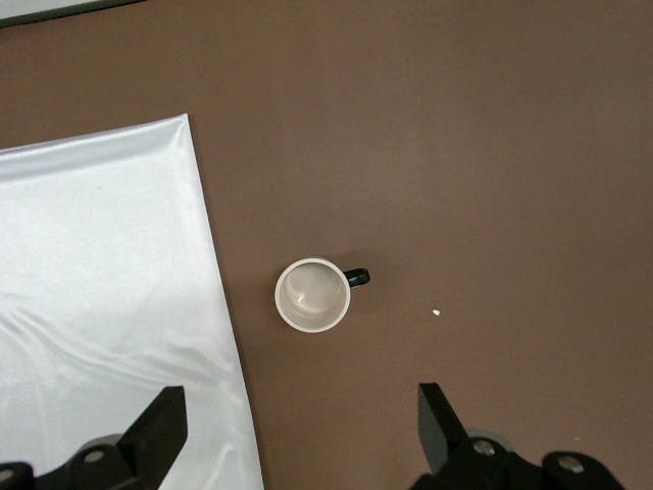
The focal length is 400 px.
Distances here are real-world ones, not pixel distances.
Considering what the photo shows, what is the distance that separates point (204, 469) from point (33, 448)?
0.259 metres

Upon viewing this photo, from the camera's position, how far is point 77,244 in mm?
579

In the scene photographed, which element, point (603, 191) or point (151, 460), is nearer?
point (151, 460)

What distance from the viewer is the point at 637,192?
58.6 centimetres

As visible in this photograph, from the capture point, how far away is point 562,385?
0.599 meters

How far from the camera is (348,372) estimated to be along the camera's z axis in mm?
594

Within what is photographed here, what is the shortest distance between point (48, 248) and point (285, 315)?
1.224ft

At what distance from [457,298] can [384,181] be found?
207 millimetres

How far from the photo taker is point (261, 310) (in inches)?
23.18

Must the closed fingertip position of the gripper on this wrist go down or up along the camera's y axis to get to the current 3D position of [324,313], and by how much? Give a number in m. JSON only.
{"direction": "down", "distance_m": 0.037}

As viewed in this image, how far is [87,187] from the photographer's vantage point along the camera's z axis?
57.5 cm

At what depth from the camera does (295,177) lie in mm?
579

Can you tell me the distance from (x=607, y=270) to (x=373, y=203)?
0.369 metres

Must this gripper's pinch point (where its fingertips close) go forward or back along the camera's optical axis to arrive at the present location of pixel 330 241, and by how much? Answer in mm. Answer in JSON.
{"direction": "forward", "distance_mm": 421}

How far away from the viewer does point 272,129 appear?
0.575m

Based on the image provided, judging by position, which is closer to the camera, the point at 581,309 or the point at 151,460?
the point at 151,460

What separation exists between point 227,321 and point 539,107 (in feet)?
1.836

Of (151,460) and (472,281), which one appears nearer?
(151,460)

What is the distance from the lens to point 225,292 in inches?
23.09

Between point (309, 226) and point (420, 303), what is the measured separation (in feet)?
0.663

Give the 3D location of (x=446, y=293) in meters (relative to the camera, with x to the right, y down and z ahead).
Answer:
(0.175, 0.070, 0.590)

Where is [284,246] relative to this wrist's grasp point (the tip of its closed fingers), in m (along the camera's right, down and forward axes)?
(-0.055, -0.060, 0.421)

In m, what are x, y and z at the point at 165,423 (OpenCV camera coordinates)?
(-0.054, 0.059, 0.131)

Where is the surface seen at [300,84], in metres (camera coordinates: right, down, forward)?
(-0.041, -0.236, 0.573)

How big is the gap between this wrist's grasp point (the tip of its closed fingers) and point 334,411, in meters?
0.474
